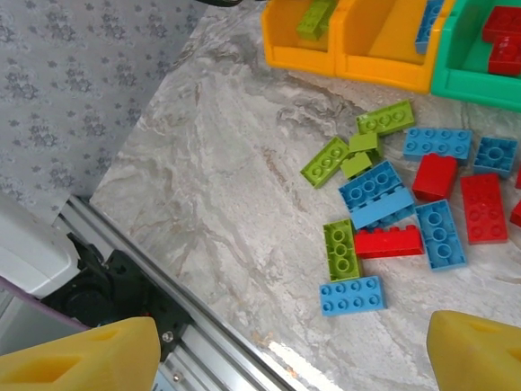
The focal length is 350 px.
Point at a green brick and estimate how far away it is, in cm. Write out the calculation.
Pixel: (344, 262)
Endpoints: (335, 222), (347, 279)
Size in pixels = √((347 − 335)² + (279 − 222)²) = 58 px
Actual size ≈ 6.2 cm
Depth = focal length × actual size ÷ size in pixels = 350 × 6.2 ÷ 58 = 37.4 cm
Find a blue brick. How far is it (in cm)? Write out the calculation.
Pixel: (356, 296)
Endpoints: (321, 300), (383, 291)
Size in pixels = √((383 − 321)² + (300 − 291)²) = 63 px
Actual size ≈ 6.4 cm
Depth = focal length × actual size ÷ size in pixels = 350 × 6.4 ÷ 63 = 35.6 cm
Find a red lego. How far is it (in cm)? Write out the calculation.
Pixel: (480, 189)
Endpoints: (479, 174), (488, 242)
Size in pixels = √((488 − 479)² + (242 − 174)²) = 69 px
Actual size ≈ 6.5 cm
Depth = focal length × actual size ÷ size in pixels = 350 × 6.5 ÷ 69 = 33.0 cm
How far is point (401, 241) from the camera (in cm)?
33.4
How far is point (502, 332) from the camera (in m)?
0.076
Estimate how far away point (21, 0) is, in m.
0.523
